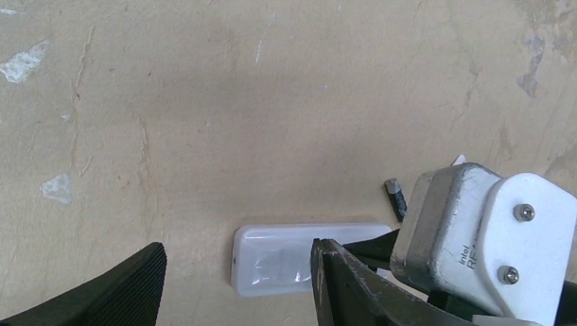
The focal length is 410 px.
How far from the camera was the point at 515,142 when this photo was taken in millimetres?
410

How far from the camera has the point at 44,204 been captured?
0.735 feet

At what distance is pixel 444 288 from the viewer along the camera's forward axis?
117 mm

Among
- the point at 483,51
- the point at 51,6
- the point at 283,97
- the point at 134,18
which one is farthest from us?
the point at 483,51

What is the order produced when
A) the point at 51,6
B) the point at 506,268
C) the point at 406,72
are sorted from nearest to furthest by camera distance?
the point at 506,268 < the point at 51,6 < the point at 406,72

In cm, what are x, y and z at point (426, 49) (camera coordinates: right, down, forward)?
(11.2, -9.3, 34.3)

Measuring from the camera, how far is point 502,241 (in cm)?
12.1

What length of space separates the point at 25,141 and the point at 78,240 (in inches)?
2.54

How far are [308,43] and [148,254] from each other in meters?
0.211

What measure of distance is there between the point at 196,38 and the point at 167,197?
0.102 metres

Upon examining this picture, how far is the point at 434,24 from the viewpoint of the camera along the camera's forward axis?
0.345m

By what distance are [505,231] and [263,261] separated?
0.581 ft

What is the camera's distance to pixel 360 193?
1.077 ft

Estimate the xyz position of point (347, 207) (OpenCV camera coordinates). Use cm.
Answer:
(4.6, 3.5, 32.4)

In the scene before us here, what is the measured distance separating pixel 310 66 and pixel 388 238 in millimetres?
133

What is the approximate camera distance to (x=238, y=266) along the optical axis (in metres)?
0.268

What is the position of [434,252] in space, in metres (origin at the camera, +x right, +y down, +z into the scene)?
(0.043, 0.026, 0.120)

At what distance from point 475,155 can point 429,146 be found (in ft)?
0.191

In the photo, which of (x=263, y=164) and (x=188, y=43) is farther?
(x=263, y=164)

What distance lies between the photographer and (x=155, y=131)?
0.819 feet

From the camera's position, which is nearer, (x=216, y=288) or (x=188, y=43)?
(x=188, y=43)

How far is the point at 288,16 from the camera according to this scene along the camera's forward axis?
283mm

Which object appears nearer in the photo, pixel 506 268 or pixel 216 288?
pixel 506 268
